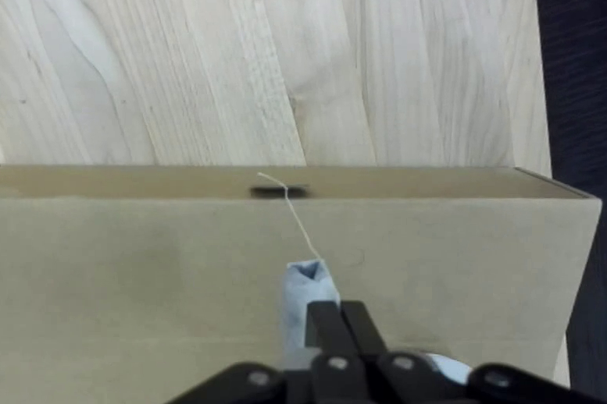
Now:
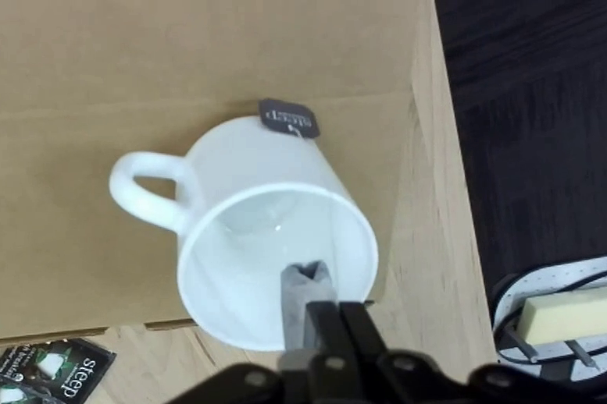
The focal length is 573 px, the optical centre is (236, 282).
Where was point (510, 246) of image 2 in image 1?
hidden
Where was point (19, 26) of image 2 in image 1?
[248, 273]
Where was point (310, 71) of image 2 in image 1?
[483, 319]
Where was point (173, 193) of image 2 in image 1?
out of view
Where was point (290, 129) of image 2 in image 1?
hidden
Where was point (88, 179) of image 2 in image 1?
hidden
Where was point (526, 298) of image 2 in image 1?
out of view
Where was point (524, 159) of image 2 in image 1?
hidden
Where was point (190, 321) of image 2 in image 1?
out of view
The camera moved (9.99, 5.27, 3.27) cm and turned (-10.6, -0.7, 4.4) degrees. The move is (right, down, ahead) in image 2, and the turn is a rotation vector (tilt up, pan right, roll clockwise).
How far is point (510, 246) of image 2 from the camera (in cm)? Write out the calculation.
In image 1: hidden, so can't triangulate
Estimated depth ≈ 153.8 cm
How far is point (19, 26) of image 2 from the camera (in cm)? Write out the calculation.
In image 1: (248, 273)
Lens distortion: small
Without the rotation = (248, 273) rotated by (10.6, 0.7, -4.4) degrees = (250, 164)
Shift in x = 250 - 19 = 231 px
Pixels from centre = 250 - 236 = 14 px
Depth = (focal length · move right - pixels from centre · move ahead) / shift = (573 · 9.99 - 14 · 3.27) / 231 = (5724.27 - 45.78) / 231 = 5678.49 / 231 = 24.6 cm
